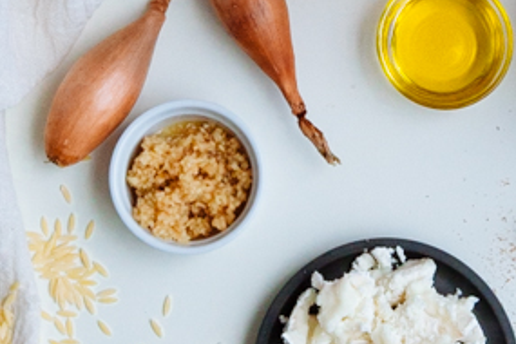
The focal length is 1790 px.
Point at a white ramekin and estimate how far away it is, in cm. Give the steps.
Location: (152, 127)
Edges: (174, 102), (183, 254)
Size in pixels = sqrt((183 - 174)^2 + (254 - 102)^2) = 152 px
Actual size: about 7.0 cm
Depth = focal length * actual size / size in pixels = 1790 * 7.0 / 152 = 82.4 cm
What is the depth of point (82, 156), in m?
0.82
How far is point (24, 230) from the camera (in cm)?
83.1
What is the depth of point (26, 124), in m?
0.84
